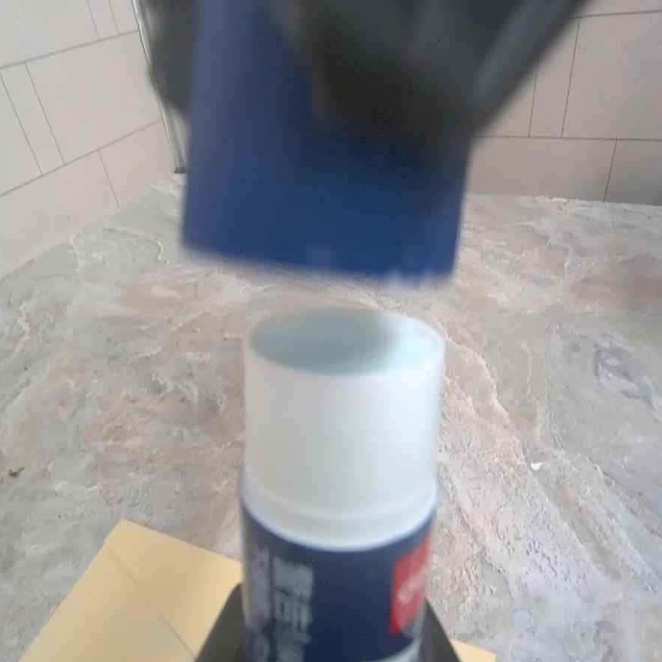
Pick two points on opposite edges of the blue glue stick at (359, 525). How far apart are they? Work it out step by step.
True size ≈ 2.2 cm
Endpoints: (241, 521), (431, 528)
Apparent size = √((431 - 241)² + (528 - 521)²) = 190 px
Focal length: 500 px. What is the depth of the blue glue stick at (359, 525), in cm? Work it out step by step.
Depth = focal length × true size / apparent size = 500 × 2.2 / 190 = 5.8 cm
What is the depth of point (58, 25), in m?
0.649
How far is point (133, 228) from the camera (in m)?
0.669
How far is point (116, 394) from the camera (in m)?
0.409
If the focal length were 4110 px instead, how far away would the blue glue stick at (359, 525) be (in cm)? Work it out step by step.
Depth = focal length × true size / apparent size = 4110 × 2.2 / 190 = 47.6 cm
